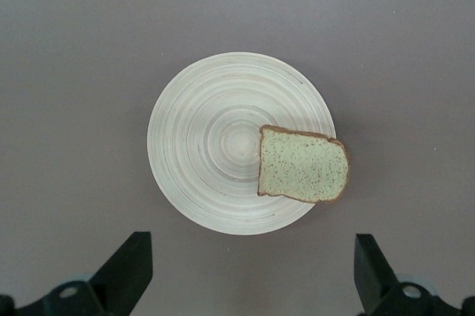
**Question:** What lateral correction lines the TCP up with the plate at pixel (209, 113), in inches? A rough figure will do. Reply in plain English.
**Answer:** In the left-right direction, the plate at pixel (209, 113) is displaced from the claw by 4 in to the left.

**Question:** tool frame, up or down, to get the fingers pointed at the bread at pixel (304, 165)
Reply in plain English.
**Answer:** To aim directly at the bread at pixel (304, 165), the end effector must shift, in its own frame, down.

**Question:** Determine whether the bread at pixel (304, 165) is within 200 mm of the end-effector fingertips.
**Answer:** no

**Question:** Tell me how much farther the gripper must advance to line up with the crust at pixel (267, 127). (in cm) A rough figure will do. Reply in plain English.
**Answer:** The remaining forward travel before the fingers are even with the crust at pixel (267, 127) is 38 cm.

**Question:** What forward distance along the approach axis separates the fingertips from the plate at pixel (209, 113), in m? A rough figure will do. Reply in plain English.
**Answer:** Measured along the approach axis, the fingertips are short of the plate at pixel (209, 113) by 0.39 m.

